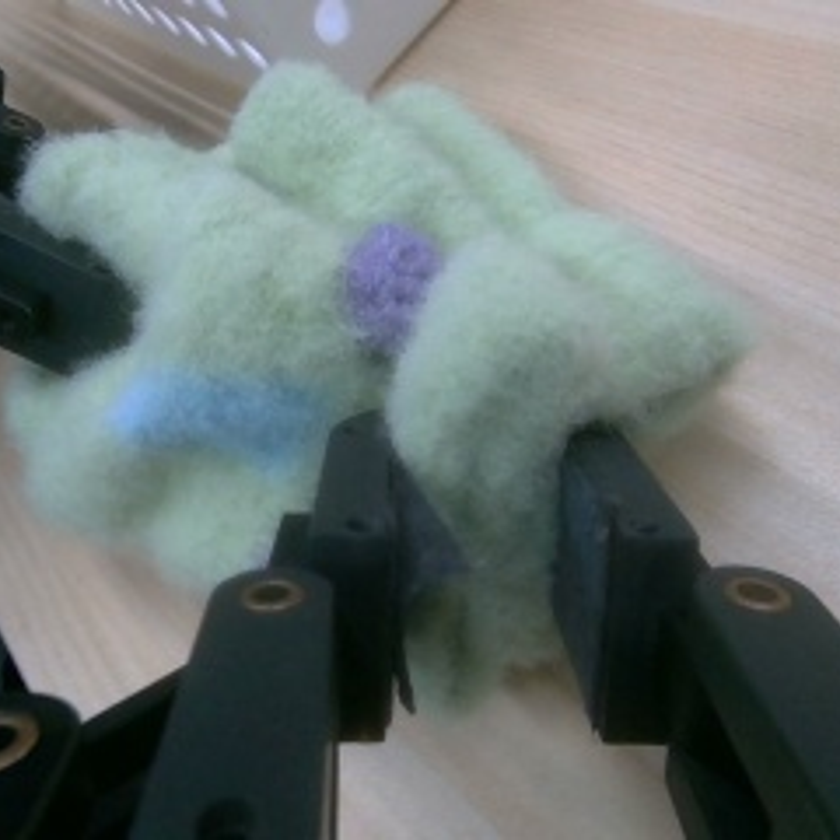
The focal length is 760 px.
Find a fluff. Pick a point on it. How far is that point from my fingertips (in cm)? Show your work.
Where the fingertips would meet: pixel (457, 464), depth ≈ 11.2 cm
Fluff: pixel (358, 316), depth ≈ 9.2 cm
Forward = object depth - fingertip depth = 9.2 - 11.2 = -2.0 cm
Right of the fingertips ≈ -1.4 cm
Down from the fingertips ≈ -1.9 cm
Total distance = √(forward² + right² + down²) = √((-2.0)² + (-1.4)² + (-1.9)²) = 3.1 cm
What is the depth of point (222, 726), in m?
0.052
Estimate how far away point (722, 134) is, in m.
0.138
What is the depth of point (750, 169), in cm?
13.2
